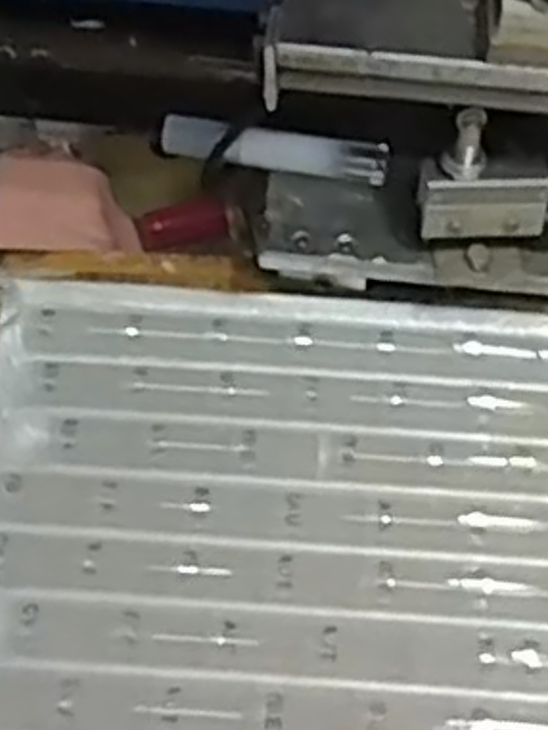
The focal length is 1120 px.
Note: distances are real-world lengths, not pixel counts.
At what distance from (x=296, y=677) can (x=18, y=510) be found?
12.9 cm

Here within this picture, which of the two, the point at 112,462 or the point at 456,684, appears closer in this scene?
the point at 456,684

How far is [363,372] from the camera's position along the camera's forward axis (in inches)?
19.60

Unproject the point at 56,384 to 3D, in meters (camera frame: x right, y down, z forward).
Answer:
(-0.093, 0.008, 0.489)

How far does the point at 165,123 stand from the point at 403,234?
124 millimetres

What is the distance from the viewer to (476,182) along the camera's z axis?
467 mm

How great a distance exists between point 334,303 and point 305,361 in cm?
3.4

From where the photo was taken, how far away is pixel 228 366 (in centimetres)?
49.6

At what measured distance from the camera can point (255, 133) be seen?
0.518m

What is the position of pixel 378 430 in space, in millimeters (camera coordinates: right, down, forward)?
(45, 28, 483)

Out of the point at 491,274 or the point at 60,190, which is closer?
the point at 491,274

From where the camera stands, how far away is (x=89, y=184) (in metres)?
0.625

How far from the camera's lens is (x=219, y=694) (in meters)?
0.422

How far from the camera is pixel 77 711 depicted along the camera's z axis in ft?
1.372

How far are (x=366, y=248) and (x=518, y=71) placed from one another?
0.118 meters

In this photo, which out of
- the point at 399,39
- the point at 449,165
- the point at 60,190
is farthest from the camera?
the point at 60,190

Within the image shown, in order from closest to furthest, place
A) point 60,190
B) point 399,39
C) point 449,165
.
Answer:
point 399,39
point 449,165
point 60,190

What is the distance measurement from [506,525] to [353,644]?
80 mm

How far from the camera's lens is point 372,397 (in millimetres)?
491

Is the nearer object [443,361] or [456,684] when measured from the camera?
[456,684]

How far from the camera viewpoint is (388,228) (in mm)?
512

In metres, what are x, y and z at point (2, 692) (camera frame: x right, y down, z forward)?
(-0.098, 0.118, 0.423)

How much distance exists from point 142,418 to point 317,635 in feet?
0.385
